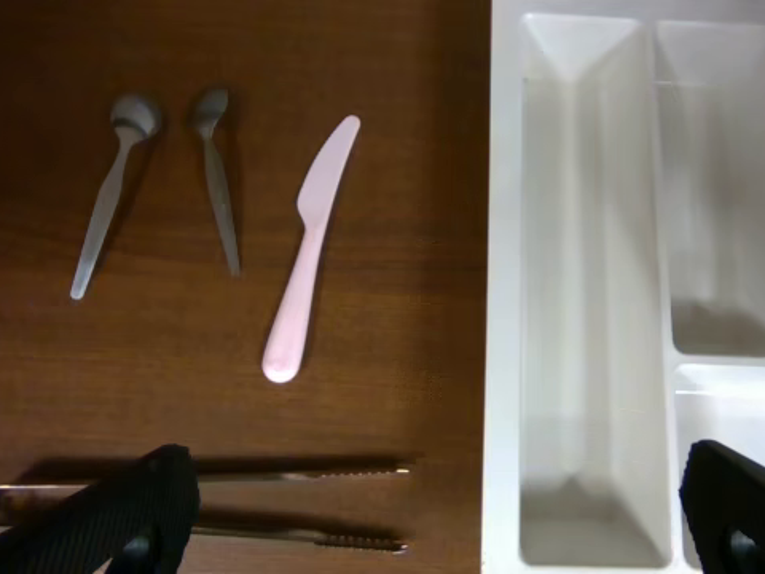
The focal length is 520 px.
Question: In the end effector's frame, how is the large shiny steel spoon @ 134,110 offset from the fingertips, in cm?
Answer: left 19.6 cm; up 3.0 cm; forward 27.2 cm

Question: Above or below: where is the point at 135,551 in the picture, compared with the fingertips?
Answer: below

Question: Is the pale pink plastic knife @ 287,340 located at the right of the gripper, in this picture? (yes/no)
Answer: no

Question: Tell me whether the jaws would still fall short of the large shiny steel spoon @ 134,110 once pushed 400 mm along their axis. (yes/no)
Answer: no

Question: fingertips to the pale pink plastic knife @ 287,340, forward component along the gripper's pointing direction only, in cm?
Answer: about 18.6 cm

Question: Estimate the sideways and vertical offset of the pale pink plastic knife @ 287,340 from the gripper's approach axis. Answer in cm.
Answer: left 8.9 cm; down 8.7 cm

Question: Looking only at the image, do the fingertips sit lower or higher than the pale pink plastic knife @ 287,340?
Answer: lower

